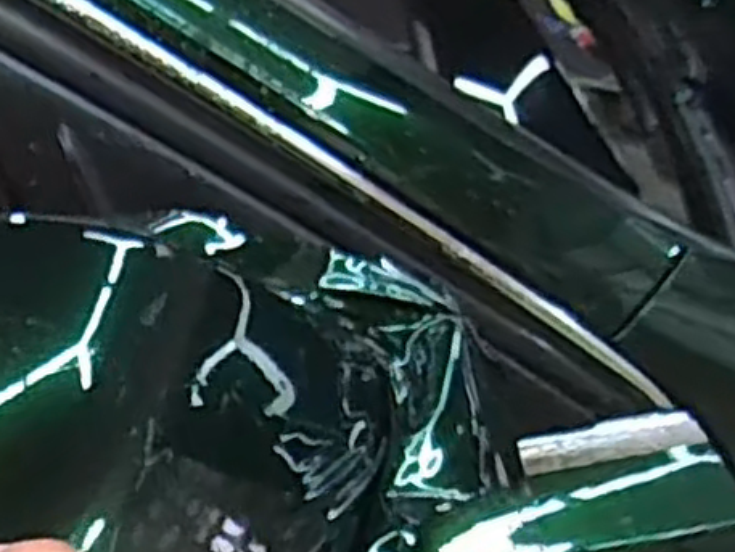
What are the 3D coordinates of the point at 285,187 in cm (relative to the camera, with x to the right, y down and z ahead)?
(-3.8, -4.0, 48.6)

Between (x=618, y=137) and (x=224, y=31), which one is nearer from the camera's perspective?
(x=224, y=31)

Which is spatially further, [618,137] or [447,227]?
[618,137]

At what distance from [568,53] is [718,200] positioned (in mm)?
263

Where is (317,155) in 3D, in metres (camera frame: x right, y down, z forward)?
(-0.023, -0.055, 0.485)

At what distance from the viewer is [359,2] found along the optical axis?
1.332 m

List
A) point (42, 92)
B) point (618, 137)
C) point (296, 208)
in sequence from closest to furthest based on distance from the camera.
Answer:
point (42, 92) < point (296, 208) < point (618, 137)

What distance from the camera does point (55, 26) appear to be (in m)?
0.445

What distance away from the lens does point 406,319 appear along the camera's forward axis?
1.531 feet

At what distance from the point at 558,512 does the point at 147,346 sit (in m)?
0.227

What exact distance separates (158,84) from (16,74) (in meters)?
0.061

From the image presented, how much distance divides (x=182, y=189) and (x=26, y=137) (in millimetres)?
70

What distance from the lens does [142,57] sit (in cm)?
45.7

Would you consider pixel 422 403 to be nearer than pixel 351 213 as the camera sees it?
Yes

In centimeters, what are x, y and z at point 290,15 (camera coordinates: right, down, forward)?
(-3.6, -12.0, 48.8)

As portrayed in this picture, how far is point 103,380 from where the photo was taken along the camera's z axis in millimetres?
441

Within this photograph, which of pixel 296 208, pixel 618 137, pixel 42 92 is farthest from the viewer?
pixel 618 137

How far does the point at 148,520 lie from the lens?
53.0cm

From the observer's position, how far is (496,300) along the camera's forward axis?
0.530 metres

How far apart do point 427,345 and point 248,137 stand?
122mm

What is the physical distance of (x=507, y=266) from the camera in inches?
20.74

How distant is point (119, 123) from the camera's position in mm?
457

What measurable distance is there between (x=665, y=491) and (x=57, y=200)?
1.120 feet
